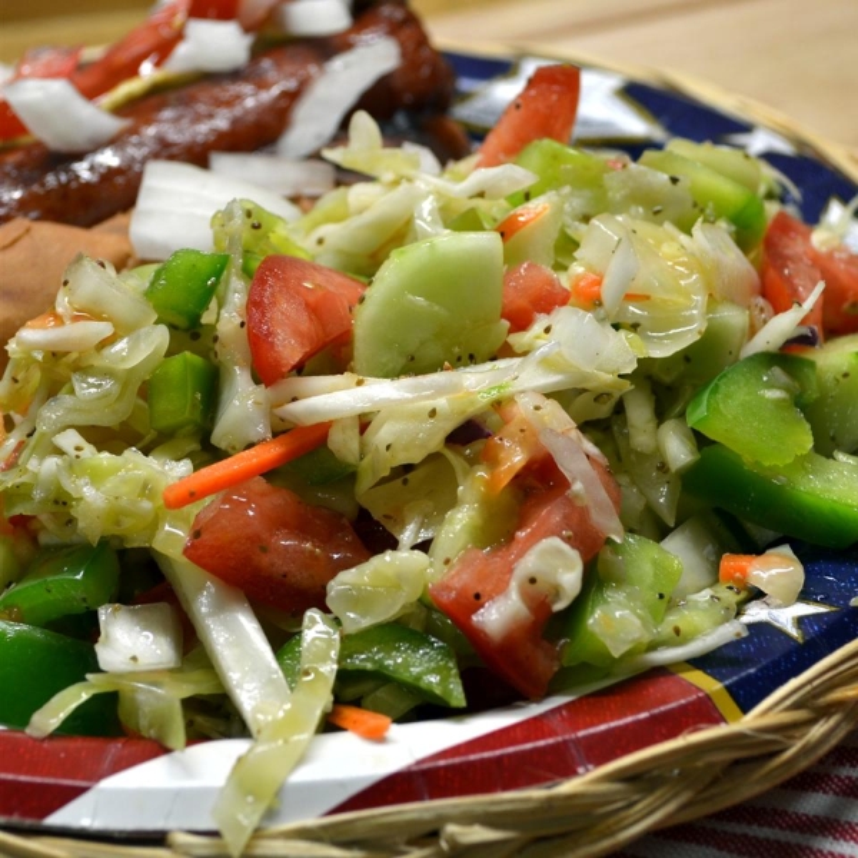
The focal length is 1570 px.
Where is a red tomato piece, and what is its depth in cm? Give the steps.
Pixel: (498, 571)
Edges: (486, 665), (595, 462)
Apparent span = √((595 − 486)² + (665 − 462)²) = 230 px
Physical span ≈ 3.1 cm
Distance from the camera = focal length × physical span ÷ apparent span = 1570 × 3.1 ÷ 230 = 21.2 cm
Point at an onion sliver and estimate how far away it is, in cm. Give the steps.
Pixel: (189, 208)
Edges: (132, 219), (288, 200)
Apparent span = √((288 − 132)² + (219 − 200)²) = 157 px
Physical span ≈ 2.9 cm
Distance from the camera = focal length × physical span ÷ apparent span = 1570 × 2.9 ÷ 157 = 29.0 cm
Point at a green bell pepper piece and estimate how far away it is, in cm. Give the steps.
Pixel: (392, 661)
Edges: (283, 645), (458, 671)
Apparent span = √((458 − 283)² + (671 − 645)²) = 177 px
Physical span ≈ 2.4 cm
Distance from the camera = focal length × physical span ÷ apparent span = 1570 × 2.4 ÷ 177 = 21.3 cm
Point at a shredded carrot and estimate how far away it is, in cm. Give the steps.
Pixel: (245, 465)
Edges: (165, 501), (329, 428)
Apparent span = √((329 − 165)² + (501 − 428)²) = 180 px
Physical span ≈ 2.6 cm
Distance from the camera = focal length × physical span ÷ apparent span = 1570 × 2.6 ÷ 180 = 22.7 cm
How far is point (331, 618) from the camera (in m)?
0.219
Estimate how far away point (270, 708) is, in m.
0.208
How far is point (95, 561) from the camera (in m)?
0.226
